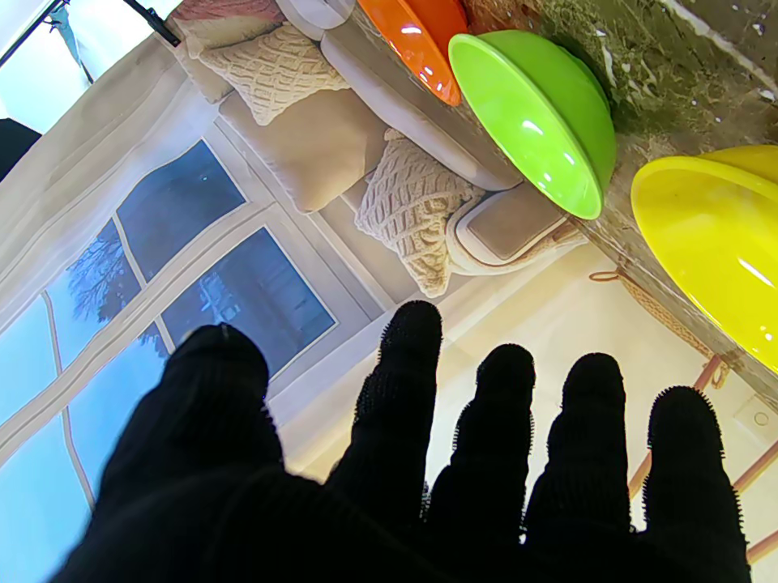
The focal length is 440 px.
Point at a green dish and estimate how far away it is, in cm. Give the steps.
Position in the image: (532, 91)
Opposite edges: (482, 35), (608, 184)
Apparent size = sqrt((608 - 482)^2 + (184 - 35)^2) = 195 px
True size: about 11.3 cm
Distance = focal length * true size / apparent size = 440 * 11.3 / 195 = 25.5 cm
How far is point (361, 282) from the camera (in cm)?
61.5
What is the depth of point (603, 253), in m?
0.585
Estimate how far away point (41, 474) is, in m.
0.666
